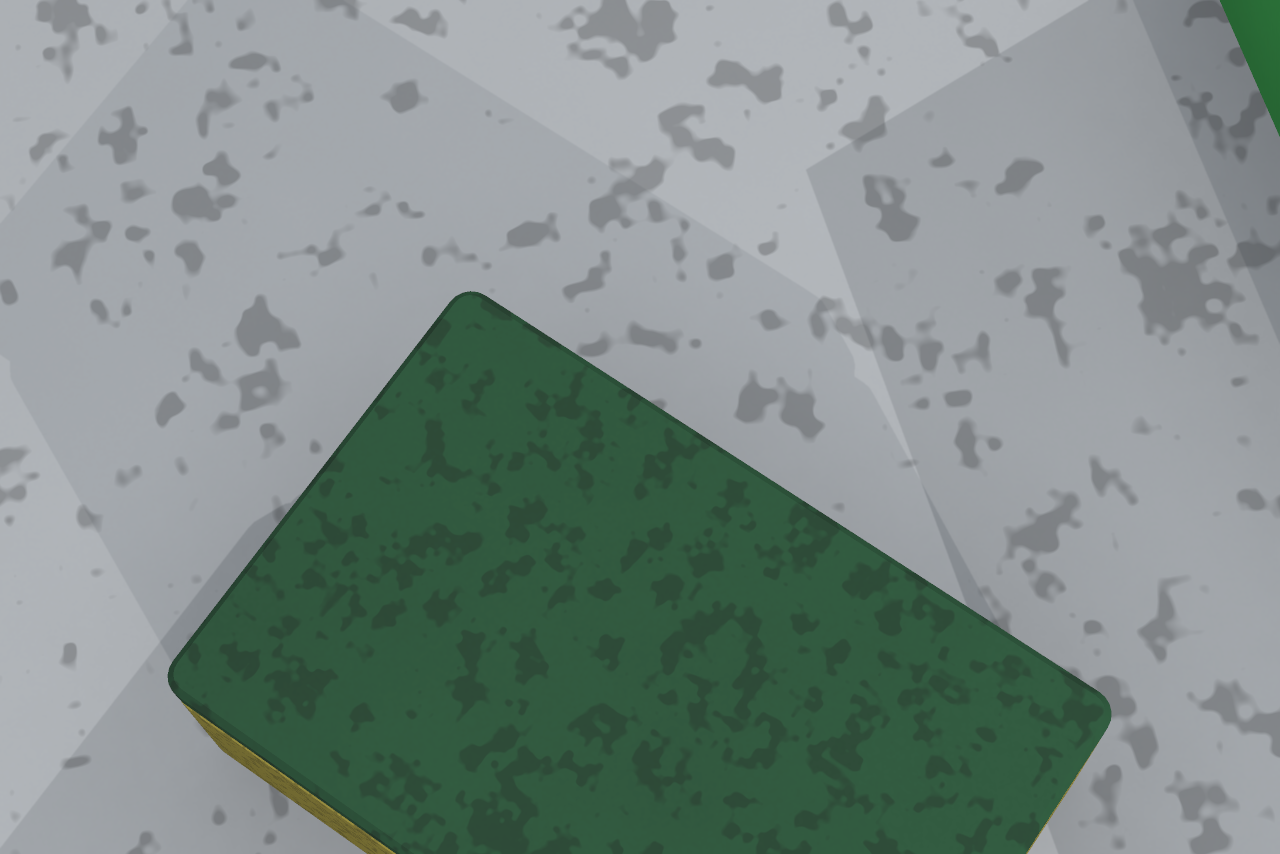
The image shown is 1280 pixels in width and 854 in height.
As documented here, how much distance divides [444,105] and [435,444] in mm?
82

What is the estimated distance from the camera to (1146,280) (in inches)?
16.21

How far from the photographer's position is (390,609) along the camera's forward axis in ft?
1.17

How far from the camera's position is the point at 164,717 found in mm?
393

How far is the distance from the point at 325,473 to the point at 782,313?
8.5 centimetres

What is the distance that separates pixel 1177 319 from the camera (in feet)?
1.34

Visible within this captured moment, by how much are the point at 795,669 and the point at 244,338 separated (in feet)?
0.37

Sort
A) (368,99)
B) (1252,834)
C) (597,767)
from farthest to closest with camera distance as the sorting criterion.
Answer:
(368,99) → (1252,834) → (597,767)

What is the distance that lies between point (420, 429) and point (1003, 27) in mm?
127

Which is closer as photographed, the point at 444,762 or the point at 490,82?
the point at 444,762

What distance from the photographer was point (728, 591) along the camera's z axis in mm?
357

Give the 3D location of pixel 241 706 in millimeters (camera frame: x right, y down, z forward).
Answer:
(-54, 38, 354)

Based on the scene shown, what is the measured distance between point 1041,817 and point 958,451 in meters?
0.07

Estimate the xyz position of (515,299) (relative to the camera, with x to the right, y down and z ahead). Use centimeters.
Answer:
(-2.0, -2.0, 41.4)

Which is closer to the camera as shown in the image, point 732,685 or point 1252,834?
point 732,685

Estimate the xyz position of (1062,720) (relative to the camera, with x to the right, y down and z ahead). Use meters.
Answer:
(0.057, 0.039, 0.350)

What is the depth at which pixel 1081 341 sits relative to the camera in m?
0.41

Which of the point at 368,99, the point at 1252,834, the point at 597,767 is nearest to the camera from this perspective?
the point at 597,767

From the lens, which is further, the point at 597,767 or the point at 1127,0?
the point at 1127,0

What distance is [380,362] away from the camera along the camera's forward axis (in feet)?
1.35

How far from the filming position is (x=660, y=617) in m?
0.36

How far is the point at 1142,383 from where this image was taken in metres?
0.41

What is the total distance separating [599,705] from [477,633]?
0.064 feet
